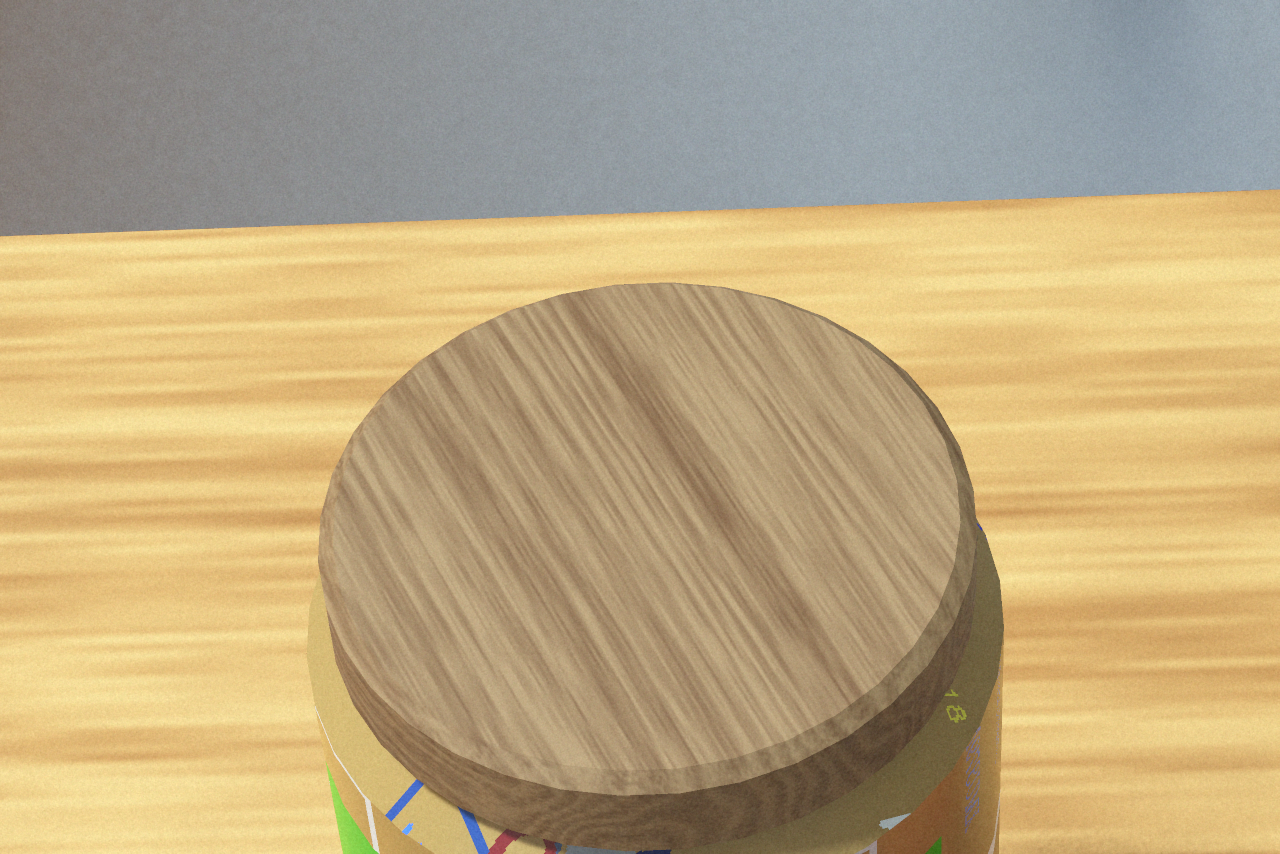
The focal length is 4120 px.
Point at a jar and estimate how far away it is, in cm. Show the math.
Pixel: (657, 594)
Endpoints: (319, 568), (995, 568)
Span in pixels = 995 - 319 = 676 px
Real span ~ 8.3 cm
Distance = focal length * real span / span in pixels = 4120 * 8.3 / 676 = 50.6 cm
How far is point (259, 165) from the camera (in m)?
2.069
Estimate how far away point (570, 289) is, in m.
0.719
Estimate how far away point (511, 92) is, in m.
2.093
